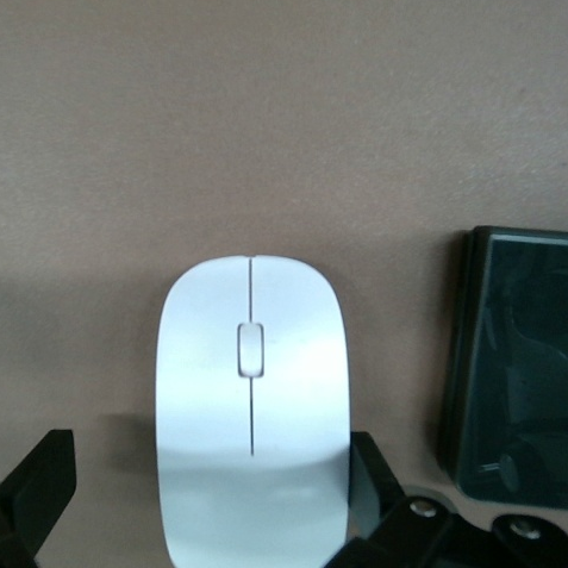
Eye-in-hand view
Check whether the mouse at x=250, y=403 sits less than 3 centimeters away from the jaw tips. No.
